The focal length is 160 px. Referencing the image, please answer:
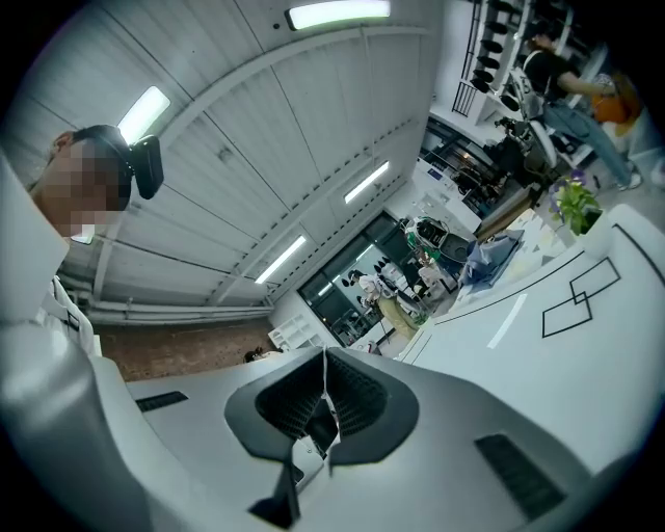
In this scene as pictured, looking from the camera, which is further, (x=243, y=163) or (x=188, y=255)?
(x=188, y=255)

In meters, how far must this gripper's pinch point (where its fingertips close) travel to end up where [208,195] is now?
2.064

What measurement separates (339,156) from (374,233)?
238.0 cm

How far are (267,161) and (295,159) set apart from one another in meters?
0.407

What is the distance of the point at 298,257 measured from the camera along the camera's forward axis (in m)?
3.881

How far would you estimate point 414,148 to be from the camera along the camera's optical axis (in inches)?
119.17

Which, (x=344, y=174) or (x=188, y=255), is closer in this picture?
(x=188, y=255)

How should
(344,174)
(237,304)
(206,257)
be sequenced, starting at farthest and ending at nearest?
1. (237,304)
2. (344,174)
3. (206,257)

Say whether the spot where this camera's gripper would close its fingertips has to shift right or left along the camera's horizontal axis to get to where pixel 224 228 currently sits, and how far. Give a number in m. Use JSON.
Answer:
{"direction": "left", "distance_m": 1.396}

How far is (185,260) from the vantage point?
1.722 m

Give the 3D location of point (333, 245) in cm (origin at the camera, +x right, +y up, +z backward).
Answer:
(13.5, 65.4, -418.1)

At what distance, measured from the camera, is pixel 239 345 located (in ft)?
8.938

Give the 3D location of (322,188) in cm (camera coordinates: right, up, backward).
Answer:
(-9.0, 138.1, -248.1)

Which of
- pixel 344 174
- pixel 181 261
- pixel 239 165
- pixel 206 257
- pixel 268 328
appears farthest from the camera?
pixel 268 328

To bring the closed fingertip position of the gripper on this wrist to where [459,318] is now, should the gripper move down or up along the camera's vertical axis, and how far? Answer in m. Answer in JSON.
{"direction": "down", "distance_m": 0.112}

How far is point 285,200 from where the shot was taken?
2.265 m

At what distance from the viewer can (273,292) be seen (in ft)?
13.862

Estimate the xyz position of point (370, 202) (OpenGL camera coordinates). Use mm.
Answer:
(1203, 1929, -4162)

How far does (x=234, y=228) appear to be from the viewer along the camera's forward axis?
6.537 feet

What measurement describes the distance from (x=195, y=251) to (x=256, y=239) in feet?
3.155

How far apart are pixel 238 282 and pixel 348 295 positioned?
257.8 centimetres

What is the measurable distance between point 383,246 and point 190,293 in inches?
173.79

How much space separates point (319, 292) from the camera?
4158 mm

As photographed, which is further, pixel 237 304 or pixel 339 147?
pixel 237 304

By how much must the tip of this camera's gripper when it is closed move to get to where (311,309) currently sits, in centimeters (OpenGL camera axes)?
(-42.9, -96.6, -390.1)

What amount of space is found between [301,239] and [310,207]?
57.7 centimetres

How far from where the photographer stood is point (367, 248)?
410.0 cm
